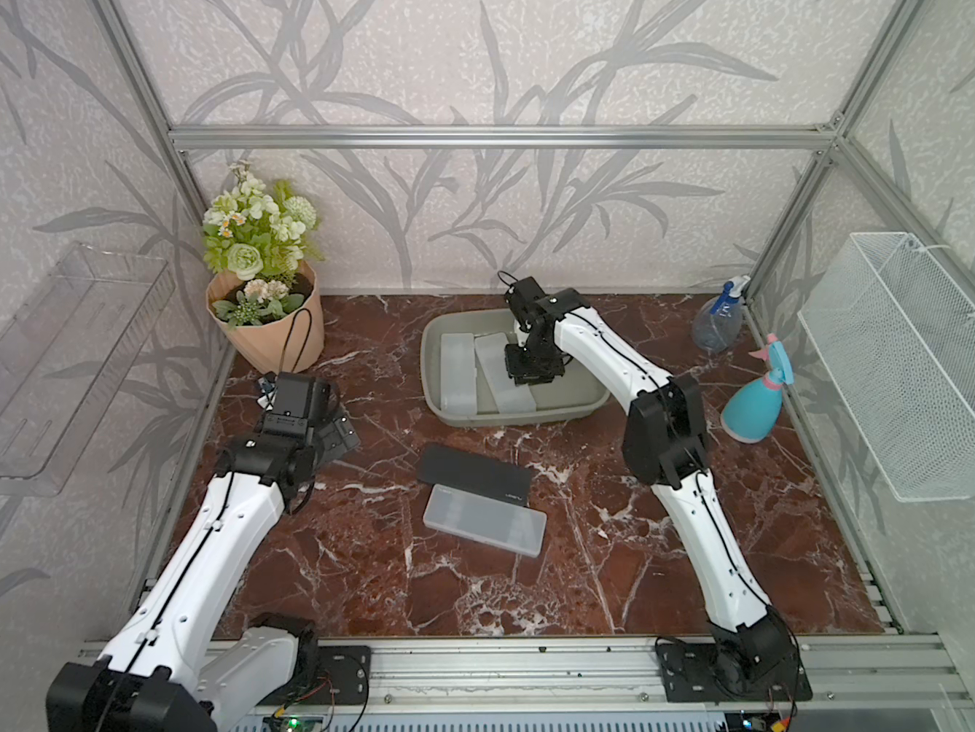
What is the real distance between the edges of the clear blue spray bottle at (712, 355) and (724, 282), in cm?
17.9
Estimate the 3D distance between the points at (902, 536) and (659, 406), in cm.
55.6
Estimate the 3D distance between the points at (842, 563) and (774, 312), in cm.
55.6
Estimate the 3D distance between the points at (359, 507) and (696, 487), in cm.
54.3
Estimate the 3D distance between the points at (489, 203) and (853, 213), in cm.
66.5
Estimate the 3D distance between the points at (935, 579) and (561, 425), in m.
0.59
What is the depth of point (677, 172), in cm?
104.9
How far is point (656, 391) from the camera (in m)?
0.66
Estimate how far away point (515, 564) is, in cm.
85.3
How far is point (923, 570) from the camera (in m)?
0.81
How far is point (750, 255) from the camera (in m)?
1.20
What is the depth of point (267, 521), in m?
0.53
